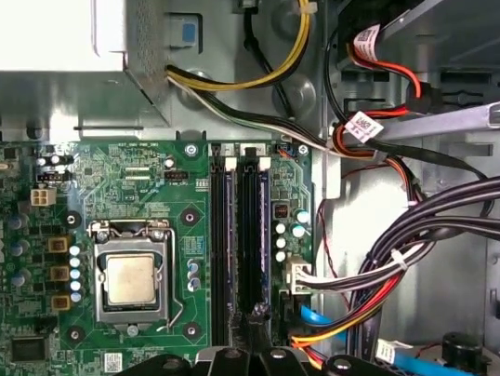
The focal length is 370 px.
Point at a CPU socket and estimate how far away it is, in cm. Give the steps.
Pixel: (135, 250)
Edge pixels: (131, 219), (134, 323)
Size in pixels = √((134 − 131)² + (323 − 219)²) = 104 px
True size ≈ 6.7 cm
Distance from the camera = focal length × true size ÷ size in pixels = 370 × 6.7 ÷ 104 = 23.8 cm
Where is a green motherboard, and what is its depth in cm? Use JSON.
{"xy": [35, 218], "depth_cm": 23.3}
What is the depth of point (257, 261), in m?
0.237
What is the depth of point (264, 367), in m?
0.100
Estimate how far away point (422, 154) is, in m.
0.181
